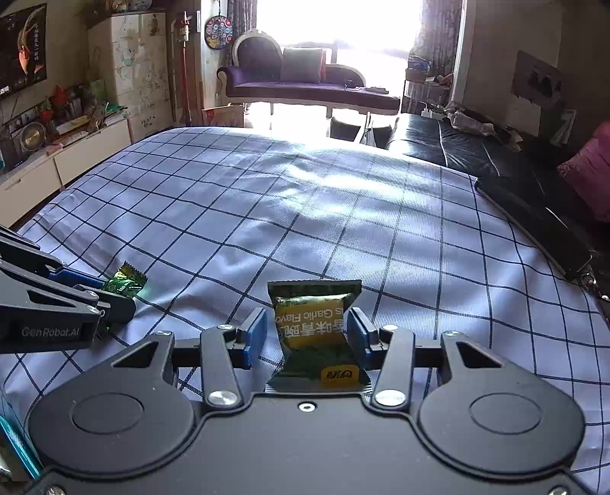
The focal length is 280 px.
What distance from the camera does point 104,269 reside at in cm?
18.2

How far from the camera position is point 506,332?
15.1cm

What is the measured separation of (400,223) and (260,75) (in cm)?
275.5

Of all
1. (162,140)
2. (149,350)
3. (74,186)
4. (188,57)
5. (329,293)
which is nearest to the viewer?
(149,350)

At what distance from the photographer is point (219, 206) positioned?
0.244 m

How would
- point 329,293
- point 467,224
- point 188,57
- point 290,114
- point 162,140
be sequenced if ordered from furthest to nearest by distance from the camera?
point 290,114, point 188,57, point 162,140, point 467,224, point 329,293

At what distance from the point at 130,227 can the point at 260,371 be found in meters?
0.182

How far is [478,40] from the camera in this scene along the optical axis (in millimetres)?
1267

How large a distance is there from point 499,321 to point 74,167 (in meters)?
2.309

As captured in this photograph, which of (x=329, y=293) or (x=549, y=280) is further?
(x=549, y=280)

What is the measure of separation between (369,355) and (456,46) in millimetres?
2600

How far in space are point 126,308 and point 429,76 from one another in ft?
8.171

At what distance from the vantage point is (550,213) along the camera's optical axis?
0.243 metres

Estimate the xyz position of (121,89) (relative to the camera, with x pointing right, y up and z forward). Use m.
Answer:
(-1.537, 1.313, 1.706)

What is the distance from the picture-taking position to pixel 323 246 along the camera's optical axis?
0.209 metres

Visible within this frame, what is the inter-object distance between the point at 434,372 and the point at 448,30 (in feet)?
8.571

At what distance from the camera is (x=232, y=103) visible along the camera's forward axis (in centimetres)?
233.6

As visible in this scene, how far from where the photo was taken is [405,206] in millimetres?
251

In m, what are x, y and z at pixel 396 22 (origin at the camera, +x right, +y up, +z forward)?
(0.840, 2.141, 1.966)

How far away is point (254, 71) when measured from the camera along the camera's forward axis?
2348 mm

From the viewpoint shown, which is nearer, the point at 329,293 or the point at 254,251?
the point at 329,293

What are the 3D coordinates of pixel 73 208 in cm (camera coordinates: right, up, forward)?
(-26.9, 4.6, 24.2)

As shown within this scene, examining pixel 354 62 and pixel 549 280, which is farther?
pixel 354 62
